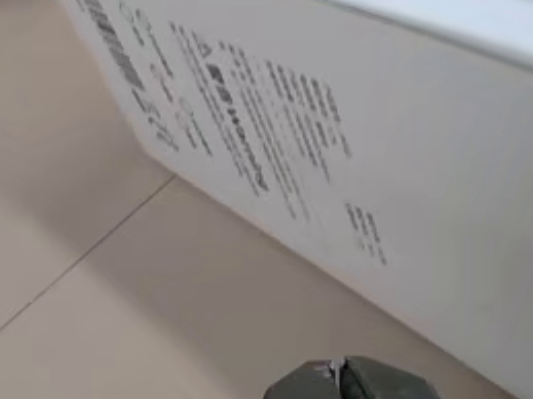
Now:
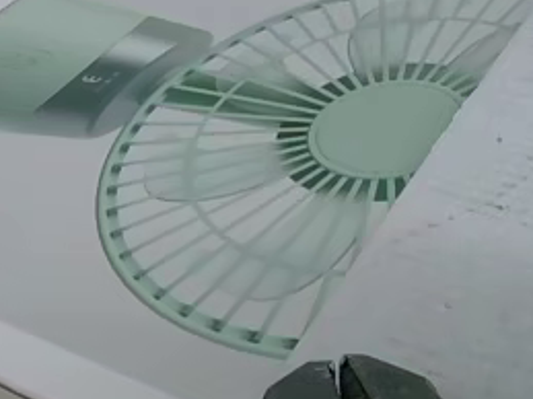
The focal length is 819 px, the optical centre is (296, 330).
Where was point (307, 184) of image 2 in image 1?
out of view
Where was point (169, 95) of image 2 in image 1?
out of view
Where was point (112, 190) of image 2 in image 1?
out of view
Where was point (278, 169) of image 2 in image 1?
out of view
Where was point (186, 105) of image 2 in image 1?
out of view
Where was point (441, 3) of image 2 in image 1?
out of view
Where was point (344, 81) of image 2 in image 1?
out of view
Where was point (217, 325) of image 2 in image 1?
out of view
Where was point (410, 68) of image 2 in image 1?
out of view
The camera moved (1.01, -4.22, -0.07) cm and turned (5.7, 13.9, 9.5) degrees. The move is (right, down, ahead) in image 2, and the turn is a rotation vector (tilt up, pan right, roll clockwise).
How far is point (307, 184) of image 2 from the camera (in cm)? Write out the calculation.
In image 1: out of view, so can't triangulate
Depth by eye ≈ 13.3 cm
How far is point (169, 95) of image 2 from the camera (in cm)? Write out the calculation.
In image 1: out of view, so can't triangulate
Depth by eye ≈ 16.1 cm
